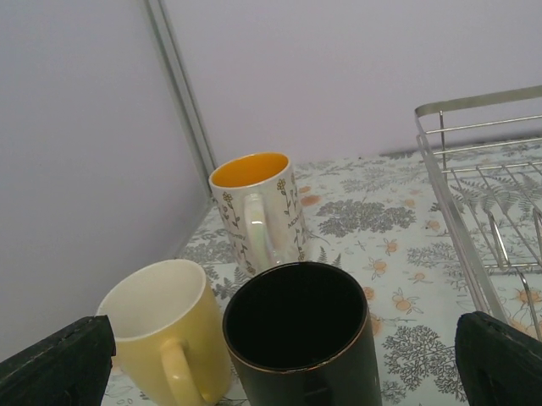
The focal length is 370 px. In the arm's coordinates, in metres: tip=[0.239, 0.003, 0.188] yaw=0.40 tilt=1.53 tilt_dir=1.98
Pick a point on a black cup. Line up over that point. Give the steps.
Black cup: at (300, 331)
Spot straight below the gripper: below the picture
Offset right in the picture ≈ -0.011 m
Offset up in the picture ≈ 0.114 m
Picture right, in the arm's axes = (cos(yaw), sin(yaw)) = (cos(0.40), sin(0.40)) = (0.921, 0.389)
Picture up, in the arm's axes = (-sin(yaw), cos(yaw)) = (-0.389, 0.921)
Move = offset right * picture right + offset up * picture up = -0.011 * (0.921, 0.389) + 0.114 * (-0.389, 0.921) = (-0.054, 0.101) m
New position = tip + move = (0.239, 0.003) + (-0.054, 0.101) = (0.185, 0.104) m
Distance to move = sqrt((-0.054)^2 + 0.101^2) = 0.115 m
Lined up to begin with (within 0.02 m)? 0.115 >= 0.02, so no
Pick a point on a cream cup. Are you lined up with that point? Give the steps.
Cream cup: at (161, 331)
Spot straight below the gripper: below the picture
Offset right in the picture ≈ -0.093 m
Offset up in the picture ≈ 0.095 m
Picture right, in the arm's axes = (cos(yaw), sin(yaw)) = (cos(0.40), sin(0.40)) = (0.921, 0.389)
Picture up, in the arm's axes = (-sin(yaw), cos(yaw)) = (-0.389, 0.921)
Move = offset right * picture right + offset up * picture up = -0.093 * (0.921, 0.389) + 0.095 * (-0.389, 0.921) = (-0.123, 0.051) m
New position = tip + move = (0.239, 0.003) + (-0.123, 0.051) = (0.116, 0.054) m
Distance to move = sqrt((-0.123)^2 + 0.051^2) = 0.133 m
Lined up (within 0.02 m)? 0.133 >= 0.02, so no
